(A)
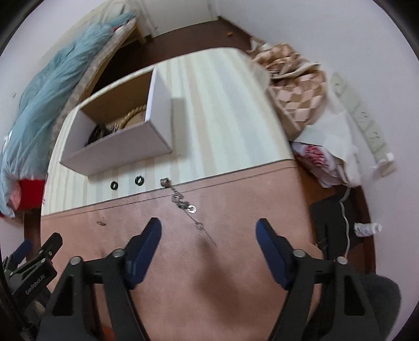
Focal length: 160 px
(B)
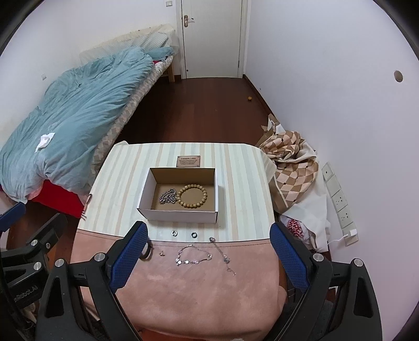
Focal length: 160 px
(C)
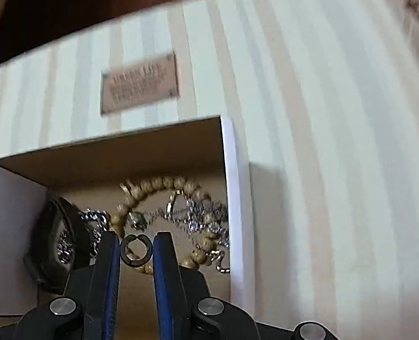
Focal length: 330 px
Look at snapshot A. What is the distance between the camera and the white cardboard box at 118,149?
Somewhere near 18.5 cm.
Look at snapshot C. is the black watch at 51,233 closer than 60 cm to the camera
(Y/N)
Y
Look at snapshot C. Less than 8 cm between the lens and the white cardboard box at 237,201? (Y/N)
N
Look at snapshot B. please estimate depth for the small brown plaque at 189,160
It's roughly 51.4 cm from the lens.
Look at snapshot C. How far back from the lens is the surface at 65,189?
The camera is 26.2 cm from the surface at 65,189.
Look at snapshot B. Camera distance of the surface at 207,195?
It's about 43.7 cm away.
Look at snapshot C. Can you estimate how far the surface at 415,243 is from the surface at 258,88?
~16.1 cm
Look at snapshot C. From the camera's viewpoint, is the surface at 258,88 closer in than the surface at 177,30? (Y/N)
Y
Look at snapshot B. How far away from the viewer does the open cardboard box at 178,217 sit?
Approximately 36.1 cm.
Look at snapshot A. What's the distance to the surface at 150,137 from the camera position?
The camera is 17.6 cm from the surface at 150,137.
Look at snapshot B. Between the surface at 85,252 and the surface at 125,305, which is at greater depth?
The surface at 85,252, by depth.
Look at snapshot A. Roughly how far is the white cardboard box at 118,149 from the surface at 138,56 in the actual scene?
Best guess: 187.3 cm.
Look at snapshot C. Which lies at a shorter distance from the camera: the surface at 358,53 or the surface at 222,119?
The surface at 222,119 is nearer.
